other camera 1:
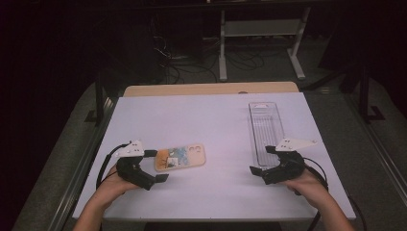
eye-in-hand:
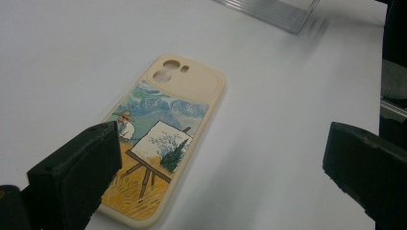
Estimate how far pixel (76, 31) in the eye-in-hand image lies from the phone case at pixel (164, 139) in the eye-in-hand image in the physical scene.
0.199 meters

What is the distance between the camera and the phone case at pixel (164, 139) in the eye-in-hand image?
0.183 meters

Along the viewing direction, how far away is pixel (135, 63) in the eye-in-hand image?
0.243 meters

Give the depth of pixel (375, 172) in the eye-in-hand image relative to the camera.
0.068 meters

